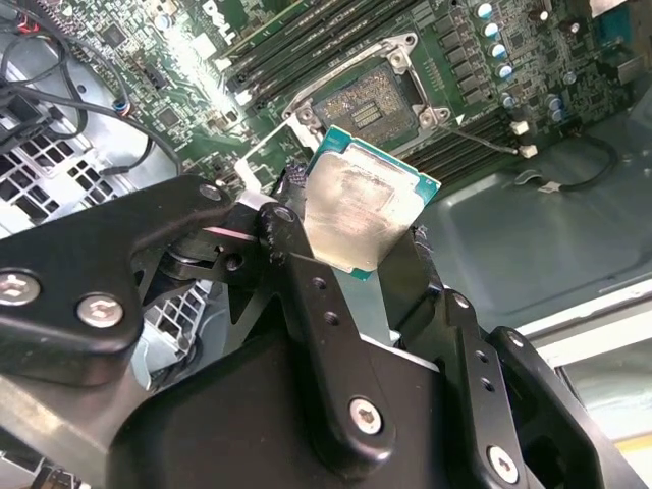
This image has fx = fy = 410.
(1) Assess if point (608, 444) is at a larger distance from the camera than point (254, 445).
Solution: Yep
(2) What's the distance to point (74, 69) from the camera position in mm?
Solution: Approx. 282 millimetres
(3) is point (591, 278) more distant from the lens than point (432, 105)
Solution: Nope
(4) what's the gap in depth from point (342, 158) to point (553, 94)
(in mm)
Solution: Approx. 139 millimetres
